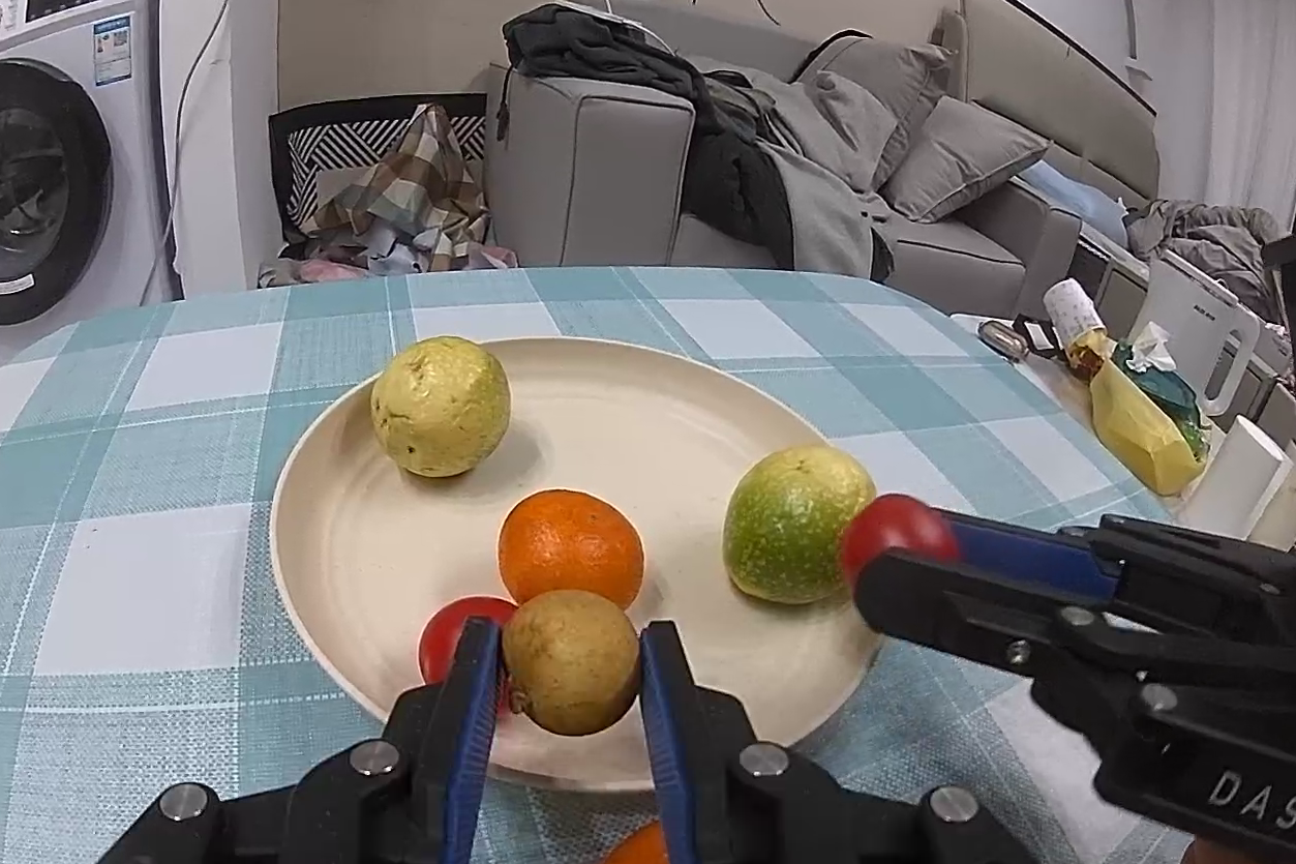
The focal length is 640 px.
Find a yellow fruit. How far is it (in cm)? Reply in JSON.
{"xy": [441, 408], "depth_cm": 20.5}
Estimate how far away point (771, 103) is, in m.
1.041
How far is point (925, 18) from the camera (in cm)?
138.9
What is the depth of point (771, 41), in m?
1.293
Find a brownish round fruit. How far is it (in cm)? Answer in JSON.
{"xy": [572, 660], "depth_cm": 11.2}
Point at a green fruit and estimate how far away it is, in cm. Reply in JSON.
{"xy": [793, 523], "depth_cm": 17.7}
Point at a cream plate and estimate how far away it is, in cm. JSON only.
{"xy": [690, 403], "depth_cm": 26.9}
